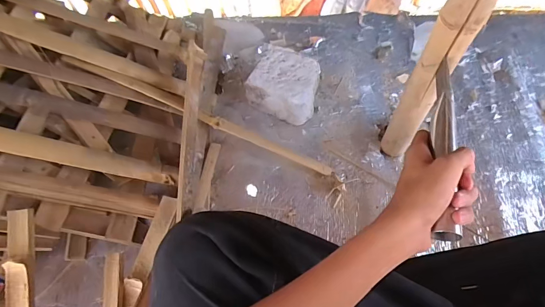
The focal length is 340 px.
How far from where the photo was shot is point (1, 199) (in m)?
0.501

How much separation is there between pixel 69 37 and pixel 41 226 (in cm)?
34.5

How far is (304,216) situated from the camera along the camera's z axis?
1.953 feet

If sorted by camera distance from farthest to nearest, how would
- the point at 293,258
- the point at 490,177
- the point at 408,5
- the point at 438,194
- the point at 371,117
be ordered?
the point at 408,5 → the point at 371,117 → the point at 490,177 → the point at 293,258 → the point at 438,194

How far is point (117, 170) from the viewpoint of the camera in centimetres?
56.5

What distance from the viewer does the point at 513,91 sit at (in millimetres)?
687

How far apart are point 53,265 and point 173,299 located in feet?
1.091

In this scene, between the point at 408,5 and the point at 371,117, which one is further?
the point at 408,5

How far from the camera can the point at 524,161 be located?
607mm

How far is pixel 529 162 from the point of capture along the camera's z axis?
605mm

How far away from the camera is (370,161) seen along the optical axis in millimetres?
637

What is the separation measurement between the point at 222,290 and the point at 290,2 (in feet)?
4.331

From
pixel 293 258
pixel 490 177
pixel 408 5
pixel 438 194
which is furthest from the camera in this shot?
pixel 408 5

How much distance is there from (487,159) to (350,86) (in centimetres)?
29.9

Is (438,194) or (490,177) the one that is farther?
(490,177)

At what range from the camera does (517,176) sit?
1.943 ft

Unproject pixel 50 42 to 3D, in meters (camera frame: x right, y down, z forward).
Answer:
(-0.385, -0.192, 0.620)

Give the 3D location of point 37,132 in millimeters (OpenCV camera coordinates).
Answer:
(-370, -33, 562)

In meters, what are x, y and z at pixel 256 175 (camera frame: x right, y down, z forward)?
(-0.028, 0.041, 0.637)

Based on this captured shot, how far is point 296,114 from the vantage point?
648mm

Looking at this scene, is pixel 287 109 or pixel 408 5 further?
pixel 408 5

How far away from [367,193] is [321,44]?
368mm

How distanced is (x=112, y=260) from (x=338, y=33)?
65.8 centimetres
